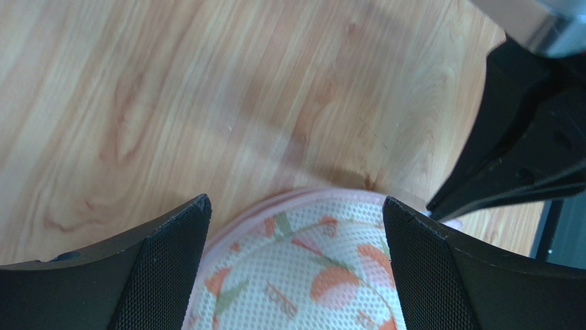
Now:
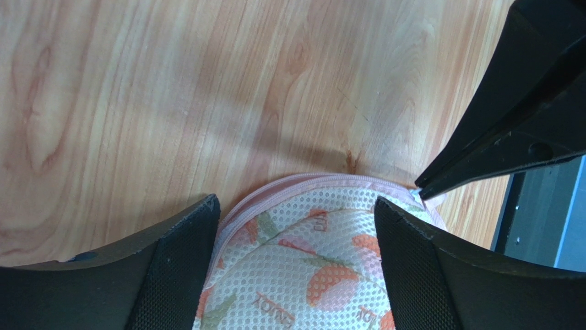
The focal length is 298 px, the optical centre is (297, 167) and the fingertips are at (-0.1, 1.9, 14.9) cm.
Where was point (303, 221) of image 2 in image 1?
[315, 226]
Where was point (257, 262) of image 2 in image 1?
[270, 254]
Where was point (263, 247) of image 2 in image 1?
[277, 243]
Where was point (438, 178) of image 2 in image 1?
[445, 203]
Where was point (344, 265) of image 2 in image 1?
[347, 268]
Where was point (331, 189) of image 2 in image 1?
[343, 200]
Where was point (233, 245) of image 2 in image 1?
[251, 235]
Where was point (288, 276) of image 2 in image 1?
[296, 270]
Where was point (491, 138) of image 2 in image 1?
[486, 165]
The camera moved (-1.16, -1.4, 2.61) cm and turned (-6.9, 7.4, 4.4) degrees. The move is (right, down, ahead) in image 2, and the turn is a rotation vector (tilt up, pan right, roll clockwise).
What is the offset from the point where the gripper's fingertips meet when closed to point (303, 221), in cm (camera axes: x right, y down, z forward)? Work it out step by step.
Same point in image 1: (315, 226)
Lens distortion: small
Without the rotation = (315, 226) rotated by (6.9, -7.4, -4.4) degrees = (280, 189)
Shift in y = 189 - 221 = -32 px
Pixels from centre = 189 - 167 = 22 px
Depth = (focal length * move down - pixels from centre * move ahead) / shift = (298 * (-1.4) - 22 * 2.61) / (-32) = (-417.2 - 57.42) / (-32) = -474.62 / (-32) = 14.8 cm
Right of the camera = (x - centre x) * depth / focal length = (303 - 297) * 14.8 / 298 = 0.3 cm
Down from the camera = (y - centre y) * depth / focal length = (221 - 167) * 14.8 / 298 = 2.7 cm
Offset = (right, down, depth) - fingertips = (0.3, 2.7, 14.8) - (-0.1, 1.9, 14.9) = (0.4, 0.8, -0.1) cm
Between the fingers? yes
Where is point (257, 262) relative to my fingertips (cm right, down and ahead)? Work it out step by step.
Same point in image 1: (270, 254)
Lens distortion: small
Without the rotation = (270, 254) rotated by (6.9, -7.4, -4.4) degrees = (237, 221)
Shift in y = 221 - 262 = -41 px
Pixels from centre = 221 - 167 = 54 px
Depth = (focal length * move down - pixels from centre * move ahead) / shift = (298 * (-1.4) - 54 * 2.61) / (-41) = (-417.2 - 140.94) / (-41) = -558.14 / (-41) = 13.6 cm
Right of the camera = (x - centre x) * depth / focal length = (257 - 297) * 13.6 / 298 = -1.8 cm
Down from the camera = (y - centre y) * depth / focal length = (262 - 167) * 13.6 / 298 = 4.3 cm
Offset = (right, down, depth) - fingertips = (-1.8, 4.3, 13.6) - (-0.1, 1.9, 14.9) = (-1.7, 2.4, -1.3) cm
Between the fingers? maybe
